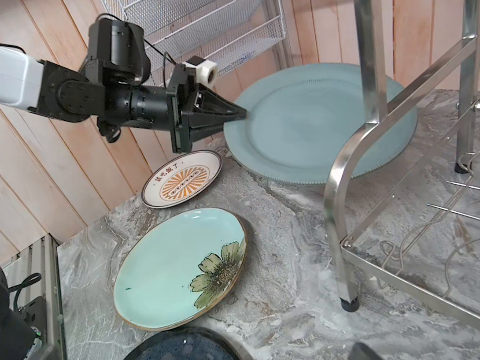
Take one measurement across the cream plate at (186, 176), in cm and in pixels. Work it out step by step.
Actual size ≈ 18.0 cm
Opposite edges: (143, 202), (219, 156)
Apparent size = √((219 − 143)² + (202 − 156)²) = 89 px
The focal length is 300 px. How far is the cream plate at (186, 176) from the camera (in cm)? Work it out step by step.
Depth = focal length × actual size / apparent size = 300 × 18.0 / 89 = 60.7 cm
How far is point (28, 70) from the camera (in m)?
0.326
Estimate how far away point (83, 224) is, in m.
0.709
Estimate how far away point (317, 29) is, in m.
0.689
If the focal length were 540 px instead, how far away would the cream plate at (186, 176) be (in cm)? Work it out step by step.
Depth = focal length × actual size / apparent size = 540 × 18.0 / 89 = 109.2 cm
